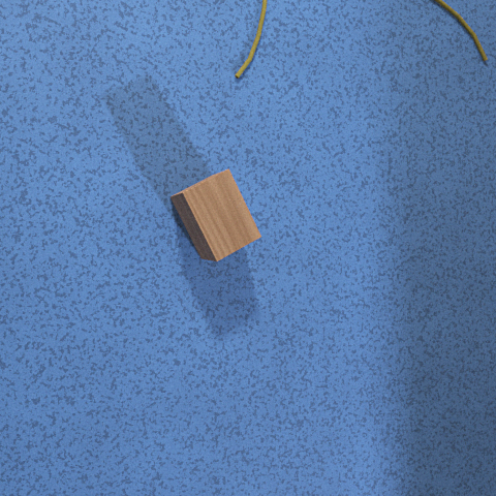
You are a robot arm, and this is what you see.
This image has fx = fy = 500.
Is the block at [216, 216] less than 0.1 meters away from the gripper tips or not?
No
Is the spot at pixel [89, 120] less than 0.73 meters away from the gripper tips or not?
Yes
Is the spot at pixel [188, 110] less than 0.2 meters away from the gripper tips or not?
No
